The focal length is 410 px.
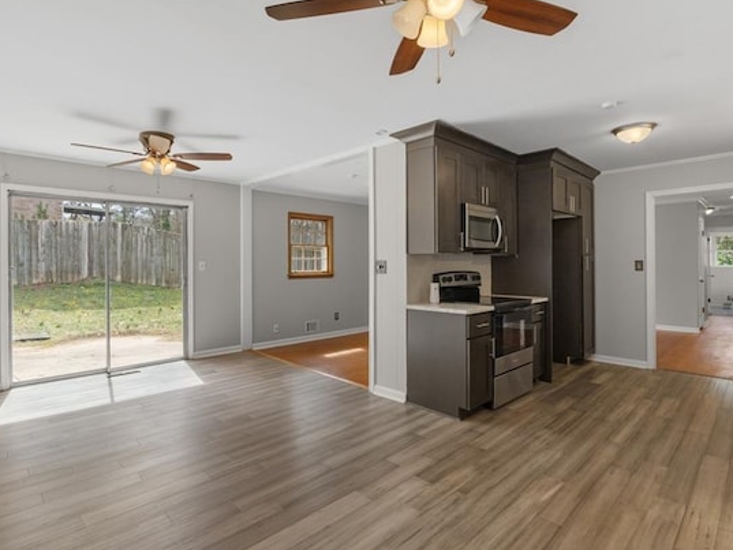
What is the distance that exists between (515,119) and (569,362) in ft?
10.8

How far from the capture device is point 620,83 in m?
2.82

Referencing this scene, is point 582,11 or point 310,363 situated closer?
point 582,11

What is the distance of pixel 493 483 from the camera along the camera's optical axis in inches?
96.5

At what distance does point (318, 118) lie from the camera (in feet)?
11.3

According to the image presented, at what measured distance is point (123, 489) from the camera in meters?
2.38

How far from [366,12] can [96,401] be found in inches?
161

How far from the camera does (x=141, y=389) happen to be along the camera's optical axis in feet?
14.0

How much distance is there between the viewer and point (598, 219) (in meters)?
5.48

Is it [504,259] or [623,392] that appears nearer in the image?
[623,392]

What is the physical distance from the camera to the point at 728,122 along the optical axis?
3.57m

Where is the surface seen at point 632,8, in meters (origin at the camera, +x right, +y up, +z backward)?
(1.28, 1.28, -1.98)

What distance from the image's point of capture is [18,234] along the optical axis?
4361mm

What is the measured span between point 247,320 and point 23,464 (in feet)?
11.8

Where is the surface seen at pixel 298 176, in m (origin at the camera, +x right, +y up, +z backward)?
(-0.94, 1.36, -5.57)

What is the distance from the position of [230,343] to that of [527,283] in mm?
4184

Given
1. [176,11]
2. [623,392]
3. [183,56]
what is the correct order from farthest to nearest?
1. [623,392]
2. [183,56]
3. [176,11]

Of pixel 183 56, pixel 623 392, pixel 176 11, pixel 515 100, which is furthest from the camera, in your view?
pixel 623 392

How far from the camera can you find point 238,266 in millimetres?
6079

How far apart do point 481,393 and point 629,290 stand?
2974 millimetres

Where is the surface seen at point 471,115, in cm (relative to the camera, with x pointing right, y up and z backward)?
(87, 133, -341)

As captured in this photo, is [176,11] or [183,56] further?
[183,56]

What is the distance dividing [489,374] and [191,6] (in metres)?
3.36
